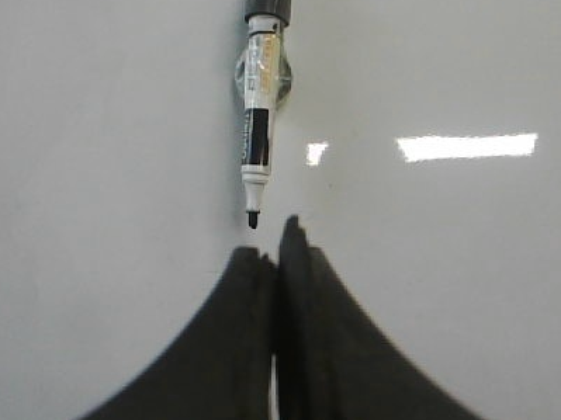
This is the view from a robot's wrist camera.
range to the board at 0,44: 36.1 cm
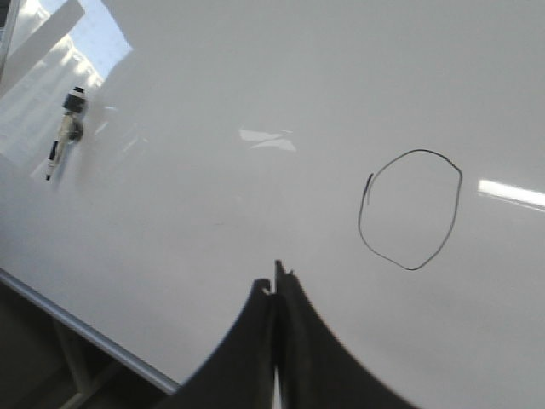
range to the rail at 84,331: 57.5 cm
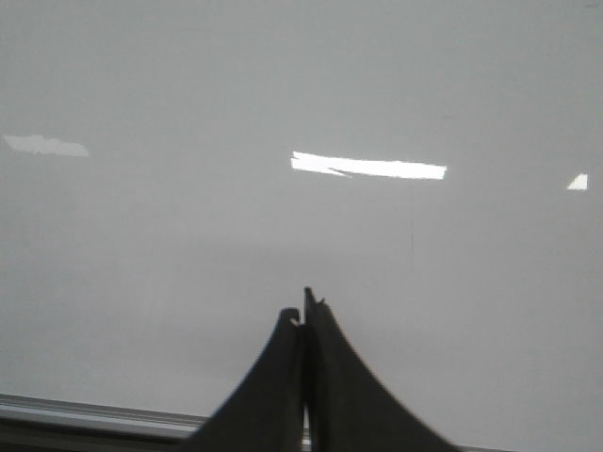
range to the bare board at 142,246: 35.8 cm
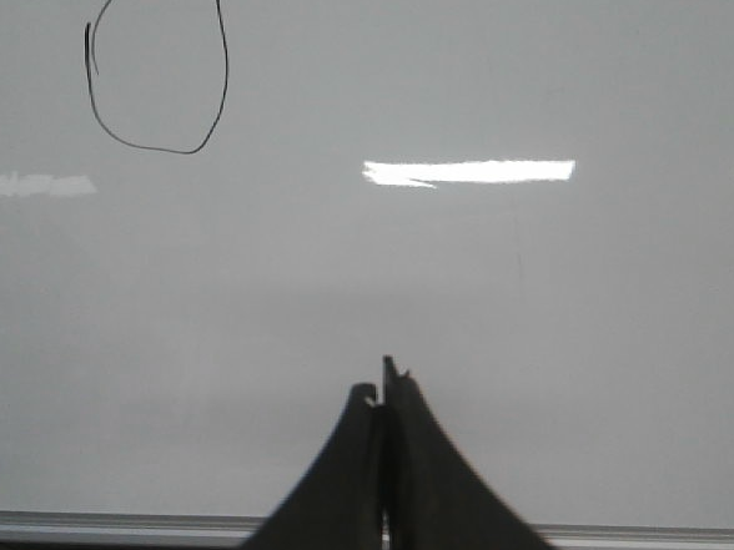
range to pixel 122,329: 36.4 cm
